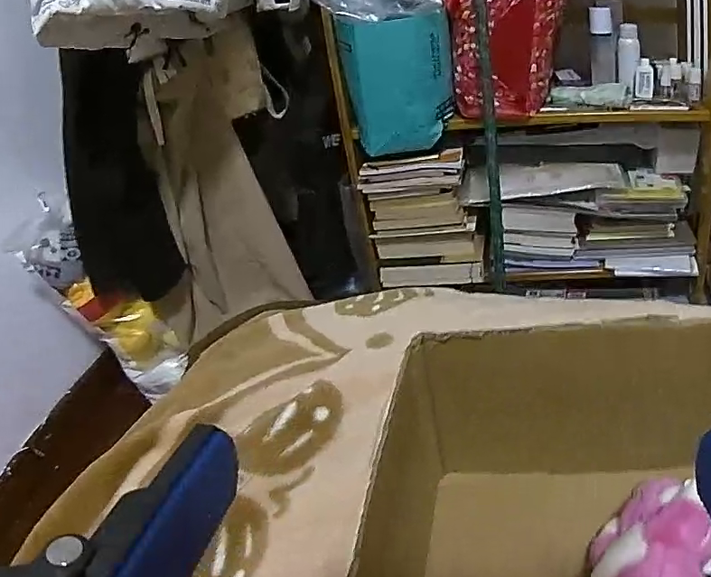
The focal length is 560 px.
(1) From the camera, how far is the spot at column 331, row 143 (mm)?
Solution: Relative to the camera, the spot at column 331, row 143 sits at a depth of 1097 mm.
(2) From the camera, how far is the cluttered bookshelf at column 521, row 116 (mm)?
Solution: Relative to the camera, the cluttered bookshelf at column 521, row 116 sits at a depth of 911 mm.
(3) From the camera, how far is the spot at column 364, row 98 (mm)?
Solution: Relative to the camera, the spot at column 364, row 98 sits at a depth of 930 mm.
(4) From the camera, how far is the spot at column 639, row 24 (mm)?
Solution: Relative to the camera, the spot at column 639, row 24 sits at a depth of 957 mm.
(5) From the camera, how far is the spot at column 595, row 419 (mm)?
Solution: Relative to the camera, the spot at column 595, row 419 sits at a depth of 269 mm.
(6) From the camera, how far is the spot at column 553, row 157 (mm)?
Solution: Relative to the camera, the spot at column 553, row 157 sits at a depth of 1000 mm.
